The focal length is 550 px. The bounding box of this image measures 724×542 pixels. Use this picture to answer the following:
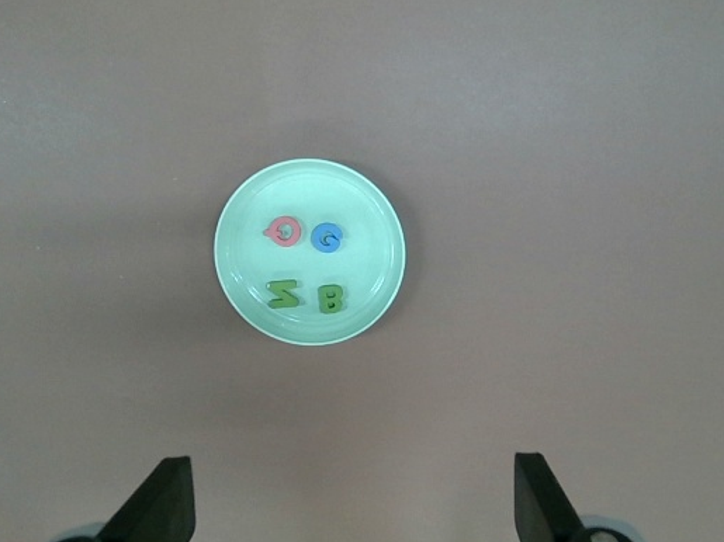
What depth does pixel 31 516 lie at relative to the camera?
2.261ft

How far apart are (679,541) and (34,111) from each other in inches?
35.27

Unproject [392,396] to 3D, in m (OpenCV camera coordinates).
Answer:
(0.036, 0.145, 0.629)

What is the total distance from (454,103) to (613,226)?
8.53 inches

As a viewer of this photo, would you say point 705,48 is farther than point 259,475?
No

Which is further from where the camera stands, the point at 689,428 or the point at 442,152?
the point at 689,428

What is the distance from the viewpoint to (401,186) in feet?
1.88

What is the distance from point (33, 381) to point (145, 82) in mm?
369

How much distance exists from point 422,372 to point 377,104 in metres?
0.30

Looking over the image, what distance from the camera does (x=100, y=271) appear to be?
611 millimetres

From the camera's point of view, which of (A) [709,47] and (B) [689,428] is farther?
(B) [689,428]

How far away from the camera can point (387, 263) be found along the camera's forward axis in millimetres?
583

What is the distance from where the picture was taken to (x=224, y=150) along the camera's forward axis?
0.57 m

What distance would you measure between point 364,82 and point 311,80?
54 millimetres

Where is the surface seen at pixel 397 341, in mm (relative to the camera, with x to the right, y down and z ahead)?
(40, 80, 614)

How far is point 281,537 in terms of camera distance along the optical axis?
68.1cm

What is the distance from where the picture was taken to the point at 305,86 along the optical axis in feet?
1.82

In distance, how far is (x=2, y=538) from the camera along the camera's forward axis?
0.70 m

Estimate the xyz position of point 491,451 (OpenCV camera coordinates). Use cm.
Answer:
(15.4, 21.5, 64.0)

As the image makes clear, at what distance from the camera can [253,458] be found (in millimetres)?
656

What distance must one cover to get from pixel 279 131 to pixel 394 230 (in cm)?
15.8
